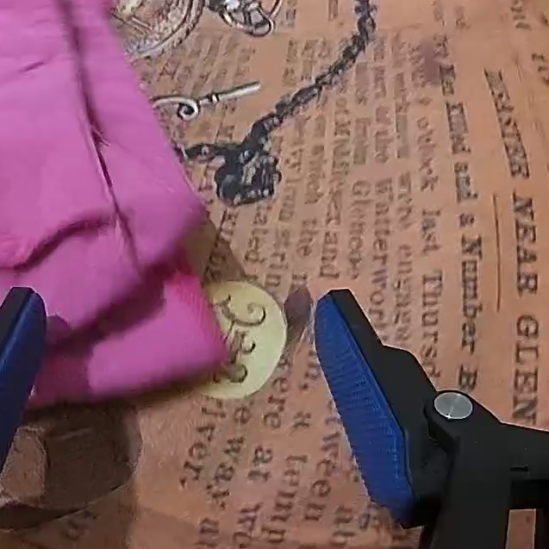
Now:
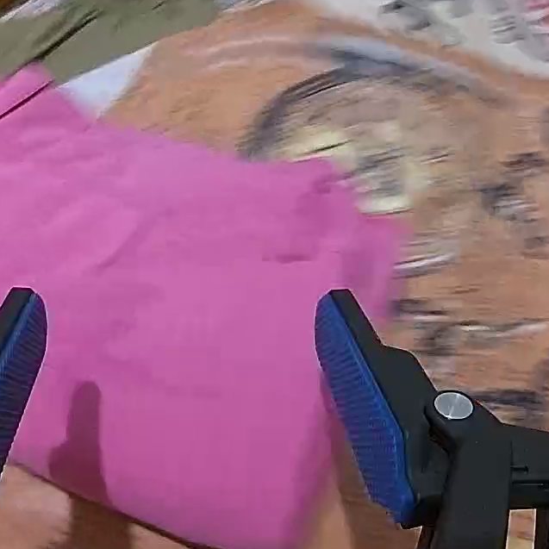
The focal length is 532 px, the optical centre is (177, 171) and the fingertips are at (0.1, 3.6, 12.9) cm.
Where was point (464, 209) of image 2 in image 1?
[180, 13]
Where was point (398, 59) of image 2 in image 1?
out of view
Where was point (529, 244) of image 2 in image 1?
[249, 26]
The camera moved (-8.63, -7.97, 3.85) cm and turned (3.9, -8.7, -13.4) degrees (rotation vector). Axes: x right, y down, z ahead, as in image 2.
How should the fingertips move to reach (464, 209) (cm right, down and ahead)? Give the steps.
Match in image 1: (180, 13)
Lens distortion: too large to triangulate
Estimated depth ≈ 24.8 cm
Right of the camera ≈ 15.0 cm
Down from the camera ≈ 2.0 cm
Offset = (right, down, depth) - fingertips = (15.0, 2.0, 24.8) - (0.1, 3.6, 12.9) = (14.9, -1.6, 11.9) cm
Between the fingers? no
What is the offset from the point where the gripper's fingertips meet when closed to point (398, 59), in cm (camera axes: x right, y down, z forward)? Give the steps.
Match in image 1: out of view, so can't triangulate
Estimated depth ≈ 30.5 cm
Right of the camera ≈ 13.7 cm
Down from the camera ≈ -6.9 cm
Offset = (right, down, depth) - fingertips = (13.7, -6.9, 30.5) - (0.1, 3.6, 12.9) = (13.6, -10.5, 17.6) cm
Between the fingers? no
